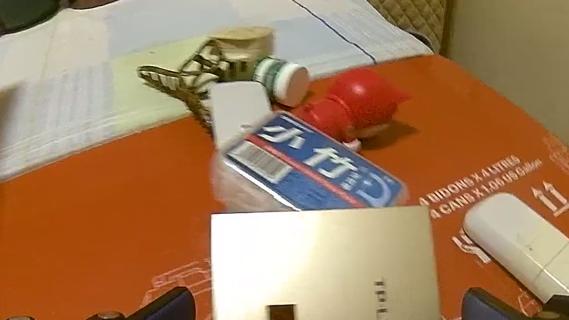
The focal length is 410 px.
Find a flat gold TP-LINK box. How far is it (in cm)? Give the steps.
Pixel: (323, 309)
Edge pixels: (212, 316), (439, 307)
Span in pixels = sqrt((439 - 212)**2 + (316 - 307)**2) = 227 px
Physical span ~ 7.8 cm
Depth = focal length * physical span / span in pixels = 410 * 7.8 / 227 = 14.1 cm
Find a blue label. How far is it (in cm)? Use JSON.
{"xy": [319, 175], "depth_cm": 18.7}
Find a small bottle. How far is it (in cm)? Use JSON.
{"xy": [282, 75], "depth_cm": 27.8}
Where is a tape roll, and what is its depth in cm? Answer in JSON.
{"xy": [242, 38], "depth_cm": 28.8}
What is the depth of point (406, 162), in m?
0.259
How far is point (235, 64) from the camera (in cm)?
29.2
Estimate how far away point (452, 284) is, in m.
0.194
